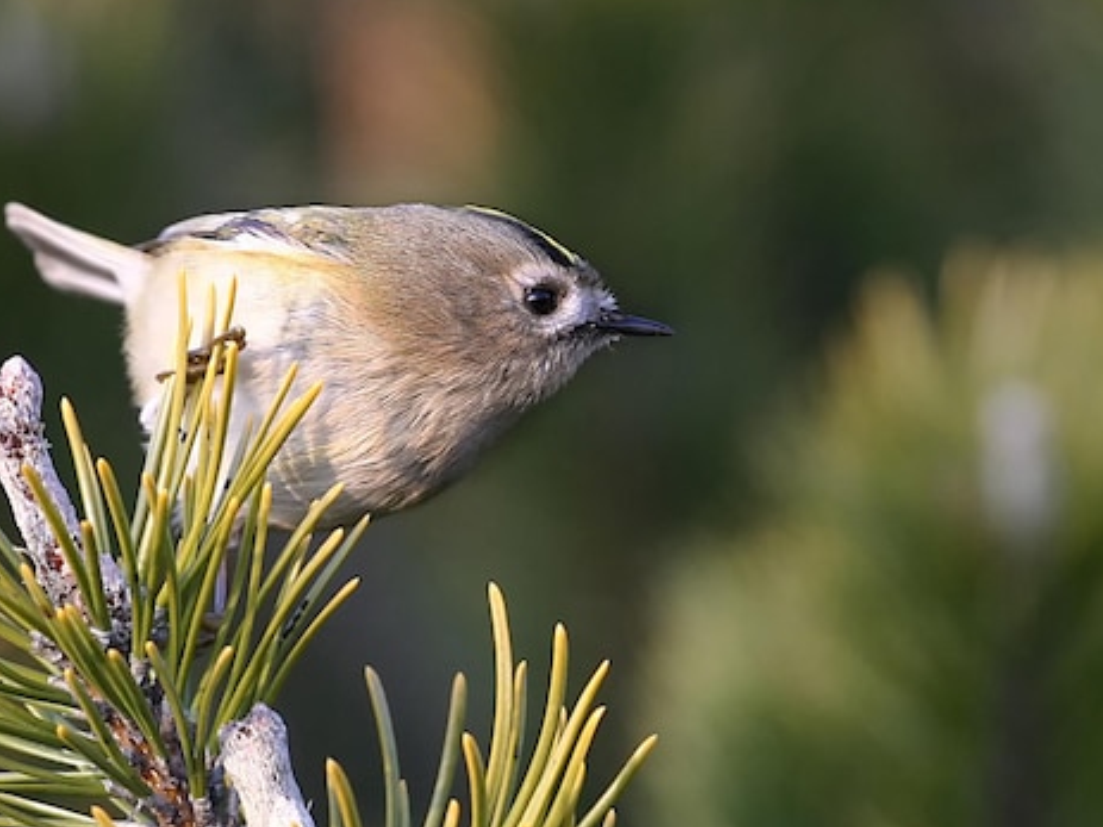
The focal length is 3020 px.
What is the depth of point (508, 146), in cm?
46.1
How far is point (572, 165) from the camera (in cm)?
45.7
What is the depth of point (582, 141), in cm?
45.6
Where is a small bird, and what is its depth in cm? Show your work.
Location: (353, 332)
Opposite edges: (44, 280), (668, 332)
Span in pixels = √((668 - 44)² + (332 - 280)²) = 626 px
Actual span ≈ 7.8 cm
Distance = focal length · actual span / span in pixels = 3020 · 7.8 / 626 = 37.6 cm
